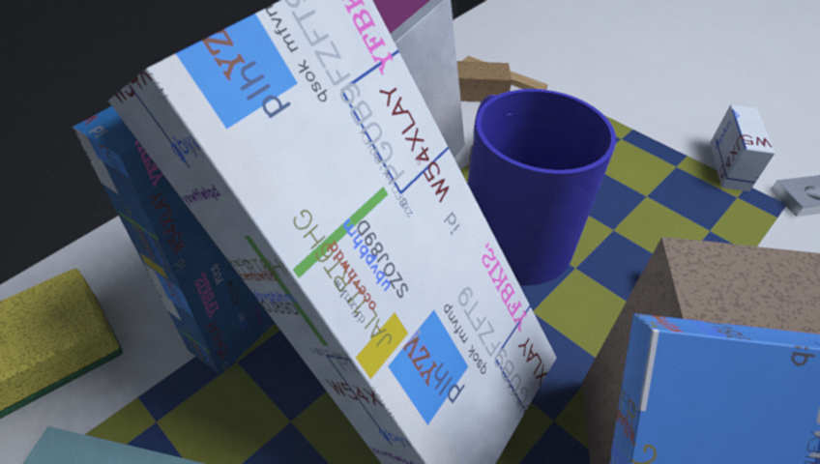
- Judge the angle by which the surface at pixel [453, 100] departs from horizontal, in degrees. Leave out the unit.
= 78
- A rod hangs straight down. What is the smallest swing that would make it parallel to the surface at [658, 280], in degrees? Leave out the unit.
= 0
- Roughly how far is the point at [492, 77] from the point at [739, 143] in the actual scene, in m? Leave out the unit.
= 0.22
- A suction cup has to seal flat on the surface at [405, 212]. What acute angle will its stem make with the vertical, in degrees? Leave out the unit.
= 53
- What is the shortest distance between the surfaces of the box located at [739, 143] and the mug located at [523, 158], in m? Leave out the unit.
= 0.16
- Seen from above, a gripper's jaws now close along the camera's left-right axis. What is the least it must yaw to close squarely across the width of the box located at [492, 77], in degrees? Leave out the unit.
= 89
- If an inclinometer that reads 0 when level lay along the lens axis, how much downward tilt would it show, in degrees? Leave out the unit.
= 47
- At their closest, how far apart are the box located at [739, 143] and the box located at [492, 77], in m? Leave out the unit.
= 0.19
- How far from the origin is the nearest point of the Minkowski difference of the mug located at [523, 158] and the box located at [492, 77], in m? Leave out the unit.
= 0.12
